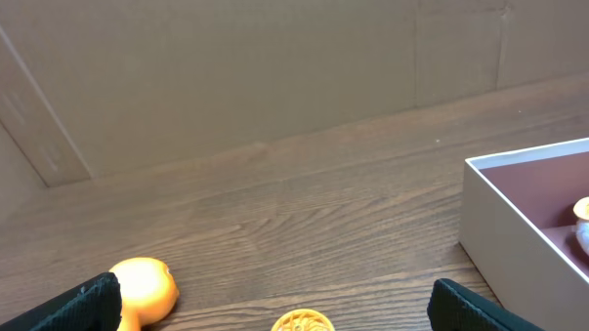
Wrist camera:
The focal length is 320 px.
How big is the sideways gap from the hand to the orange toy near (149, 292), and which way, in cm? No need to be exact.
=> 11 cm left.
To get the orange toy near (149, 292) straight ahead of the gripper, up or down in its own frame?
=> Down.
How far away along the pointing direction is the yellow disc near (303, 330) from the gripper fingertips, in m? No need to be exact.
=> 0.09 m.
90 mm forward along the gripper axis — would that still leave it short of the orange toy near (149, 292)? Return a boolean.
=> True
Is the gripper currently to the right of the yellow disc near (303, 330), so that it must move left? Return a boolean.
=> False
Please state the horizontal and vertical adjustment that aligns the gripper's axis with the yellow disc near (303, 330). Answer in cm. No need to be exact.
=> 2 cm right, then 14 cm down.
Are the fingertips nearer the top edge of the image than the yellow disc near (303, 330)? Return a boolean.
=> True.
